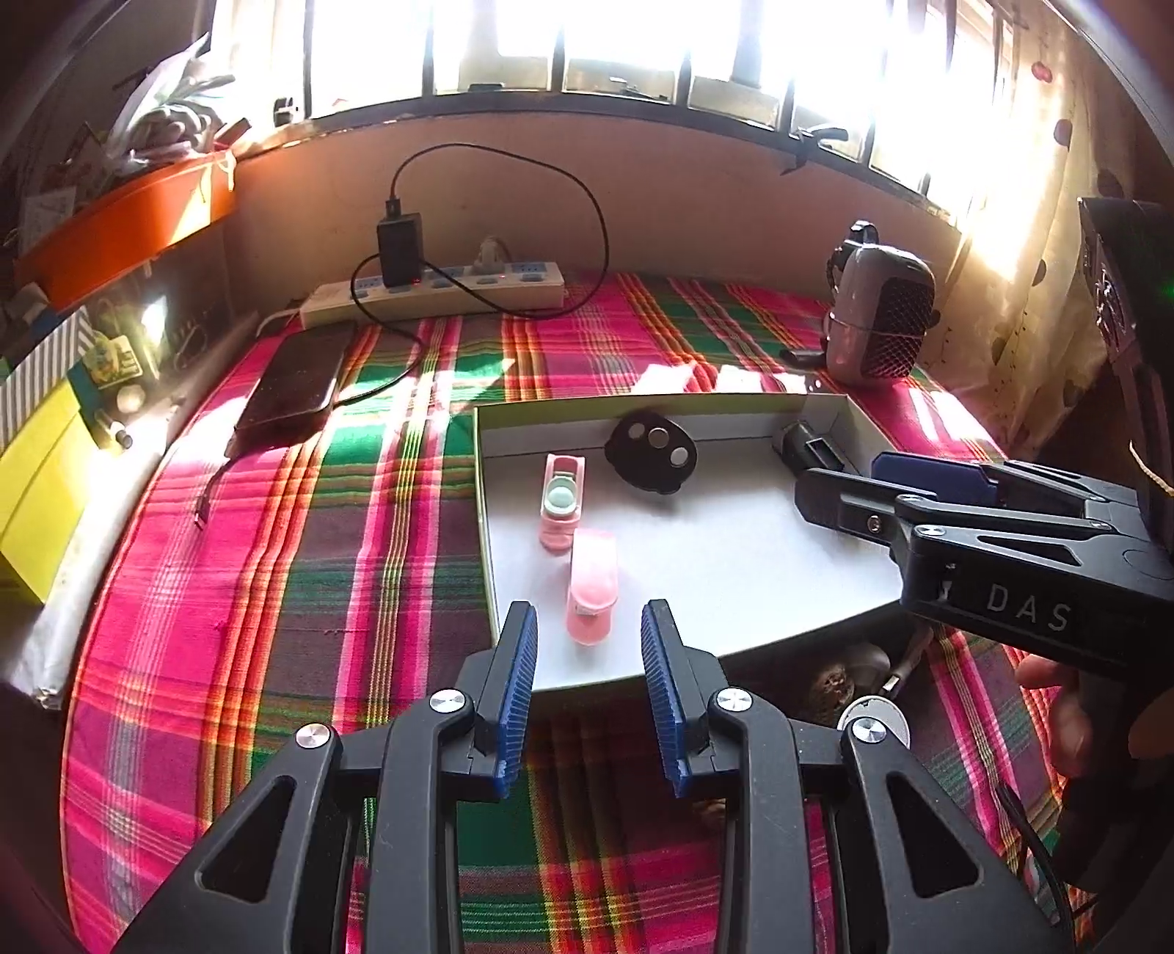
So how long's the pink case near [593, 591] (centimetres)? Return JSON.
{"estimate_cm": 5}
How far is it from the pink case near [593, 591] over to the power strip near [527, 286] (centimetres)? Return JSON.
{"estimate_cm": 31}
